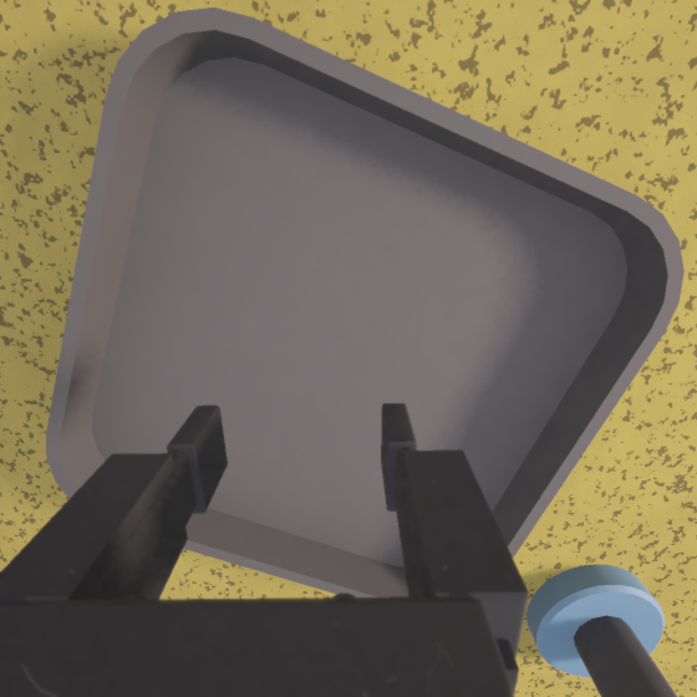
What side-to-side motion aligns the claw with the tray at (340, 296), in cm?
right: 1.3 cm
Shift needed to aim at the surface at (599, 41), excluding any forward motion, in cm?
right: 13.6 cm / up: 15.4 cm
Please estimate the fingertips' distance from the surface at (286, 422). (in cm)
approx. 10.0 cm
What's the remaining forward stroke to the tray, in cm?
approx. 8.9 cm
